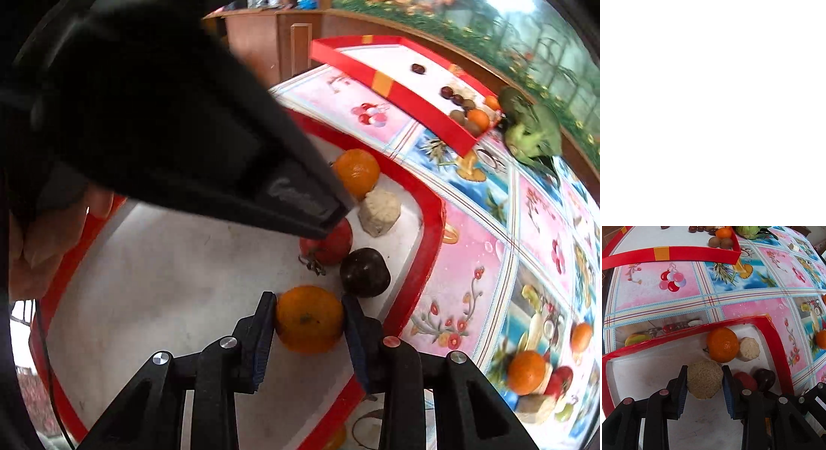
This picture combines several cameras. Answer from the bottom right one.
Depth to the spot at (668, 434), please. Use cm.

10.2 centimeters or so.

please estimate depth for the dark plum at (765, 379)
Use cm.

Its depth is about 12.2 centimeters.

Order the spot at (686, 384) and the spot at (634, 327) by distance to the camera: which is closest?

That would be the spot at (686, 384).

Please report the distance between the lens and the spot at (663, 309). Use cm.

14.7 centimeters from the camera.

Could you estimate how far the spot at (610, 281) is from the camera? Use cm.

The spot at (610, 281) sits about 13.7 centimeters away.

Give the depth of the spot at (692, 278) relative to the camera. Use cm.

That's 16.9 centimeters.

